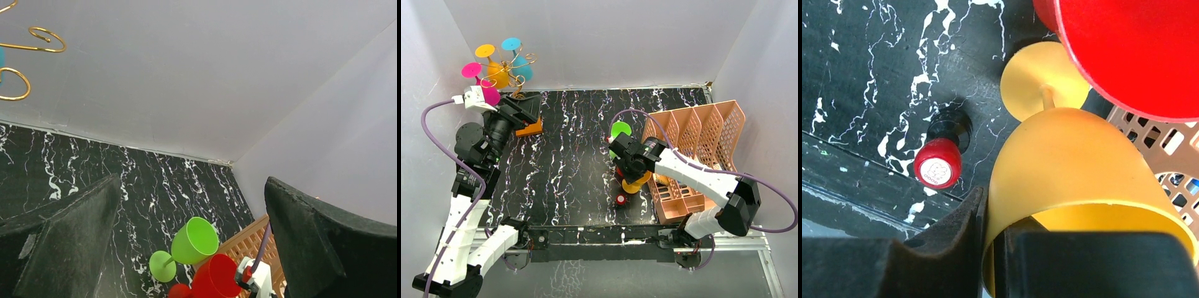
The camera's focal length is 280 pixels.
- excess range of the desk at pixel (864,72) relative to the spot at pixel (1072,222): 9 centimetres
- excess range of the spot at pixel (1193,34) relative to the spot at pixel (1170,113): 2 centimetres
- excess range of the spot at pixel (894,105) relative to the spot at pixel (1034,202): 18 centimetres
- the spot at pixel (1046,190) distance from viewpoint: 9 centimetres
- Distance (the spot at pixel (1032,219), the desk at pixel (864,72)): 22 centimetres
